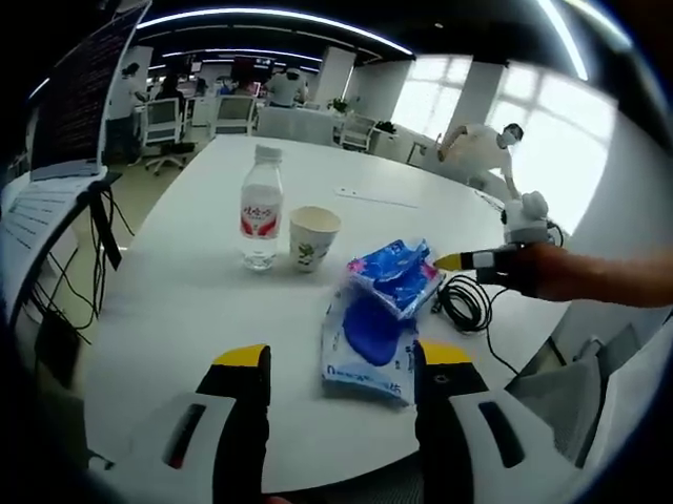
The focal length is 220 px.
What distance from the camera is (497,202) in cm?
157.7

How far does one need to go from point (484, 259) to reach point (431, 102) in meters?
4.066

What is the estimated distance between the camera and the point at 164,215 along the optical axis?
1.070 ft

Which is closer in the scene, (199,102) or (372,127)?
(372,127)

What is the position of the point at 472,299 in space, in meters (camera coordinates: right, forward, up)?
(0.259, 0.383, -0.098)

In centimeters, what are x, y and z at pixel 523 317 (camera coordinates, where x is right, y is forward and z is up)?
(43.9, 39.1, -16.3)

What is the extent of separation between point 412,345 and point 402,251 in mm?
142

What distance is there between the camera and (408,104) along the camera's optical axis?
3.538 meters

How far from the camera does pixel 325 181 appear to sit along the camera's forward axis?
2.121 feet

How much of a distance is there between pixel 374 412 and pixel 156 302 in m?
0.294

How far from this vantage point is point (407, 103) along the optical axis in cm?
357.1

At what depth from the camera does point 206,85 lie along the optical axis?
310.5cm

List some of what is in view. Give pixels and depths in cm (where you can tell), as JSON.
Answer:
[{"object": "tissue pack", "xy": [396, 275], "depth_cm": 28.4}, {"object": "flat wipes pack", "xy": [364, 347], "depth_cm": 24.2}, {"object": "coiled cable", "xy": [466, 305]}, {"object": "water bottle", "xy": [260, 208]}, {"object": "paper cup", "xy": [313, 236], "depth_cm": 28.8}, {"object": "tabletop", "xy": [158, 305], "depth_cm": 20.3}]

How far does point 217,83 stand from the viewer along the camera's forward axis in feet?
10.543

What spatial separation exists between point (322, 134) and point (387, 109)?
3.978 metres

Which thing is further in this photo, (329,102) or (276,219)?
(329,102)

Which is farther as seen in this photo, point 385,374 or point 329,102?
point 329,102

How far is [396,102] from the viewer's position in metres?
3.804
